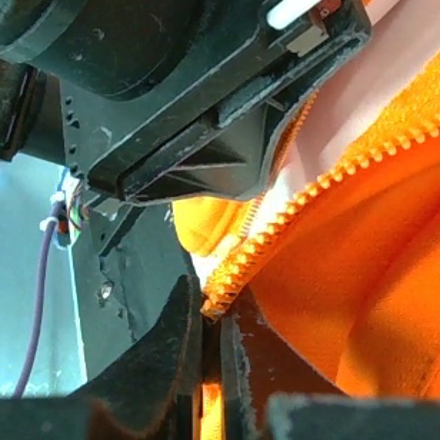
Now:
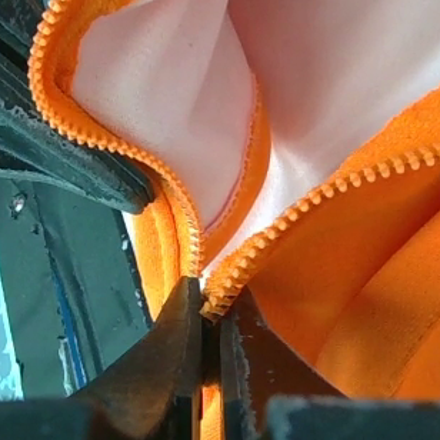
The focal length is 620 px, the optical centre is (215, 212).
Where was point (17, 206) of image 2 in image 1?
[105, 293]
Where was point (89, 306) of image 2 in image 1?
hidden
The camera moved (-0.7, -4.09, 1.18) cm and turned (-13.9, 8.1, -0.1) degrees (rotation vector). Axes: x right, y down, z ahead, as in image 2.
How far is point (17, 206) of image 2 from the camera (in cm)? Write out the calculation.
In image 1: (105, 293)
Lens distortion: small
Corrected for the turn = (105, 293) rotated by (13.9, -8.1, 0.1) degrees = (12, 141)
Parallax in y = 141 - 206 = -65 px
Pixels from centre = 141 - 212 = -71 px
Depth = (focal length * move down - pixels from centre * move ahead) / parallax = (620 * (-4.09) - (-71) * 1.18) / (-65) = (-2535.8 - (-83.78)) / (-65) = -2452.02 / (-65) = 37.7 cm
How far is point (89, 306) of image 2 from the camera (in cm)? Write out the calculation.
In image 1: hidden, so can't triangulate
Depth: about 32.1 cm
